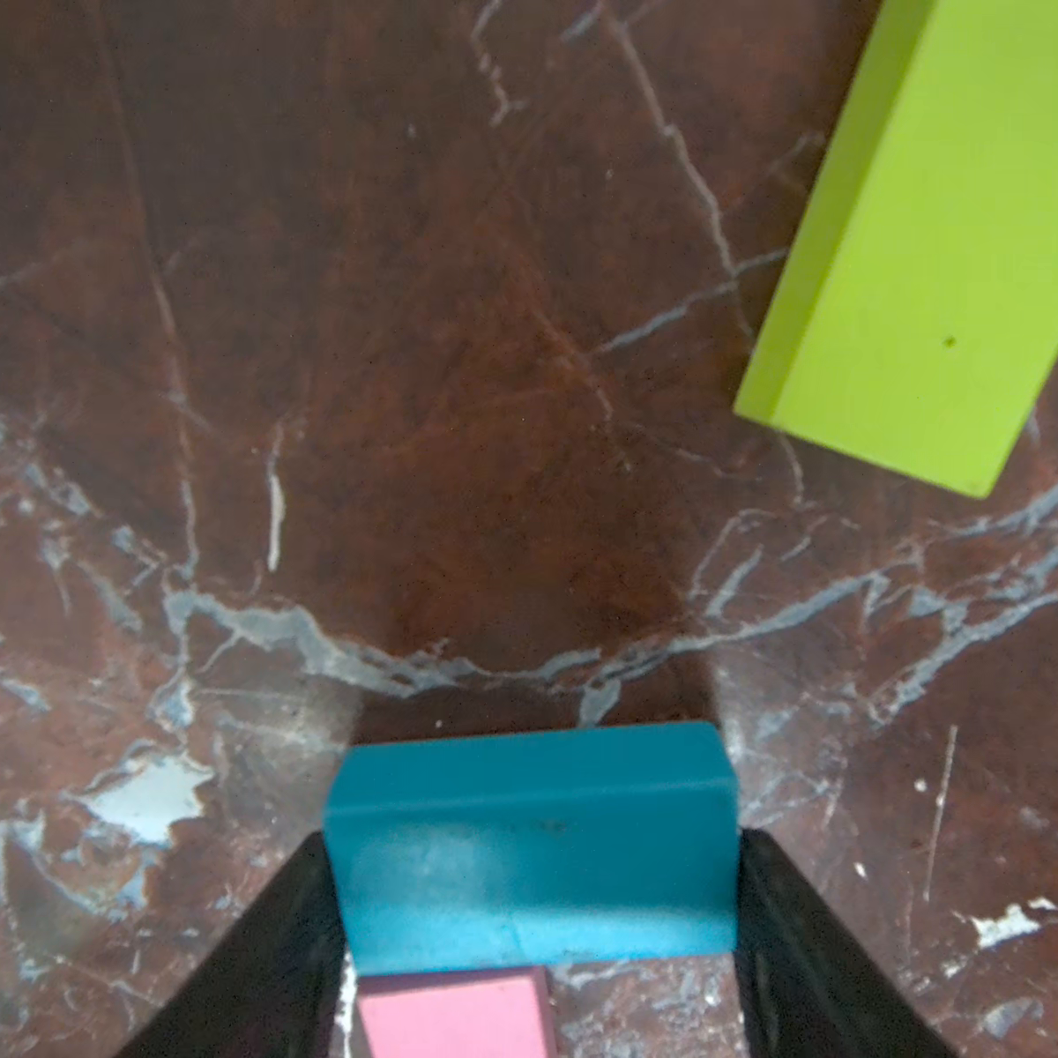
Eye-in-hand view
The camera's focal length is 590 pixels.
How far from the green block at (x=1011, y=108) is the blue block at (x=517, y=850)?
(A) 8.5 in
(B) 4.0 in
(B)
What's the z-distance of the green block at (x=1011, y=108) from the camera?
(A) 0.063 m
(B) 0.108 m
(A)
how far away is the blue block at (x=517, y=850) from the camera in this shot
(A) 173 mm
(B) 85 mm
(B)
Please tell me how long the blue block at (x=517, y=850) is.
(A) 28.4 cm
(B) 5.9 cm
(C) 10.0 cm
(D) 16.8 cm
(B)
